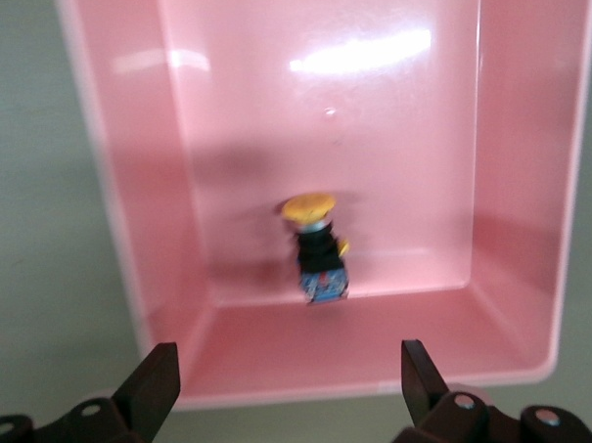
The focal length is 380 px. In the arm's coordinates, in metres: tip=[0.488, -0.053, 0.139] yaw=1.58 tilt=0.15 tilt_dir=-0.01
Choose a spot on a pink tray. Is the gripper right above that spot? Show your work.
Pink tray: pixel (421, 98)
Going straight down, the gripper lands at: (299, 244)
Error right in the picture ≈ 0.091 m
Error up in the picture ≈ 0.105 m
Picture right, in the arm's axes = (cos(yaw), sin(yaw)) = (cos(1.58), sin(1.58)) = (-0.009, 1.000)
Picture up, in the arm's axes = (-sin(yaw), cos(yaw)) = (-1.000, -0.009)
Move = error right * picture right + error up * picture up = 0.091 * (-0.009, 1.000) + 0.105 * (-1.000, -0.009) = (-0.106, 0.090) m
Goal = tip + move = (0.488, -0.053) + (-0.106, 0.090) = (0.382, 0.037) m
Length of the move = sqrt((-0.106)^2 + 0.090^2) = 0.139 m
Lined up (within 0.02 m)? 0.139 >= 0.02, so no
